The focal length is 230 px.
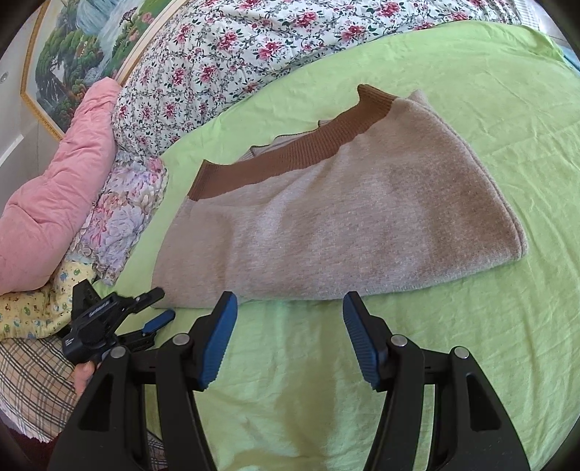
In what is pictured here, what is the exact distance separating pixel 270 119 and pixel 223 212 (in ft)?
0.933

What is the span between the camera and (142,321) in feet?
1.071

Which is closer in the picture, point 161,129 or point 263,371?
point 263,371

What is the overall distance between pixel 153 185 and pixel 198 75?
395 mm

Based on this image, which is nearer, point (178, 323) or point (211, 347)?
point (211, 347)

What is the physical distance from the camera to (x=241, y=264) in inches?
8.02

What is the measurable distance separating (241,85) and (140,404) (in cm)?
57.7

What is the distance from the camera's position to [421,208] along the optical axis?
14.7 cm

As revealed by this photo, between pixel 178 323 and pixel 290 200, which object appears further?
pixel 178 323

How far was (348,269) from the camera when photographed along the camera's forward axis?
6.13 inches

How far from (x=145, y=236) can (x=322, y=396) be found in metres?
0.632

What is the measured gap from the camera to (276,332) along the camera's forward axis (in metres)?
0.191

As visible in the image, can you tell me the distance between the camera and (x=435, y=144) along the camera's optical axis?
0.503 ft

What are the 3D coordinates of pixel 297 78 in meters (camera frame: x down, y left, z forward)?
(-0.346, -0.016, 0.412)

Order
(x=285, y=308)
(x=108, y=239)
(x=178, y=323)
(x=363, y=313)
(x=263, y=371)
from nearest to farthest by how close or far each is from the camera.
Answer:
(x=363, y=313) < (x=263, y=371) < (x=285, y=308) < (x=178, y=323) < (x=108, y=239)

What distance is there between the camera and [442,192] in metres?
0.139

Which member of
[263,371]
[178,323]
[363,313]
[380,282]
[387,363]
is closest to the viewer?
[387,363]

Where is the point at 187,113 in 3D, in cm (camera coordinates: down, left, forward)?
(-35.1, 29.4, 53.5)

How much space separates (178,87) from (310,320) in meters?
0.632

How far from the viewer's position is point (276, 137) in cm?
40.1

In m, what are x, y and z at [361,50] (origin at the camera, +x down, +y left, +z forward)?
(-0.380, -0.146, 0.334)

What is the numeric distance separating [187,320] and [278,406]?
17.0 centimetres

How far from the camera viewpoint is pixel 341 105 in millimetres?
360
